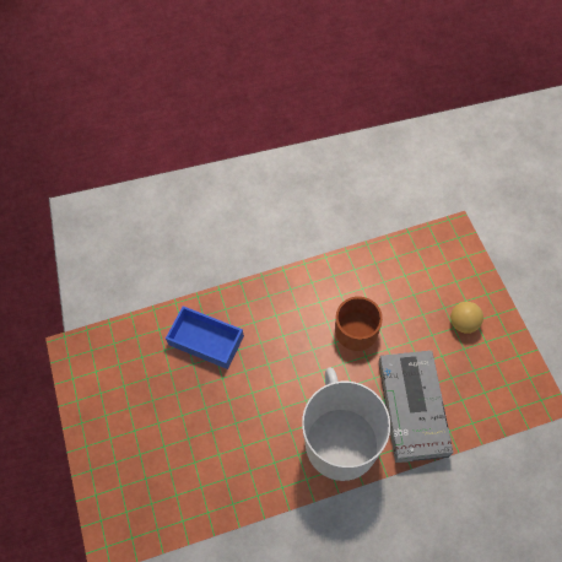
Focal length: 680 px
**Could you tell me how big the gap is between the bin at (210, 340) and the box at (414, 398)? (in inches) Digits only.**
7

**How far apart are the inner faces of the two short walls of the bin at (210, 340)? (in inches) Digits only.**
3

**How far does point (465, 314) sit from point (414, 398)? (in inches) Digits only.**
5

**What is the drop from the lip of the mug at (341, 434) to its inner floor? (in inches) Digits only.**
4

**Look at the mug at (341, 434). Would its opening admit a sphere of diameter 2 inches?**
Yes.

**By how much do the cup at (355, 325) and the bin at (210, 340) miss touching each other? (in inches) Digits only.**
5

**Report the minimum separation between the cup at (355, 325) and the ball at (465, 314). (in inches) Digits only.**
4

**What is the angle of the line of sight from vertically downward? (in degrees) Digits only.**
27

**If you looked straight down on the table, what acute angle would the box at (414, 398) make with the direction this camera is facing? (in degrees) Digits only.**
2

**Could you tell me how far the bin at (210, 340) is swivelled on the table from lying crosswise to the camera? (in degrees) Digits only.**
23

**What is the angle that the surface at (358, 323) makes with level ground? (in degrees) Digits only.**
0

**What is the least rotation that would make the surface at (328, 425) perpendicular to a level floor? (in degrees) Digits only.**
90

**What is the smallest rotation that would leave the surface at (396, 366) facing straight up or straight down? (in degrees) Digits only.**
0

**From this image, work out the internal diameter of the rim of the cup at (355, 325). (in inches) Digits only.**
2

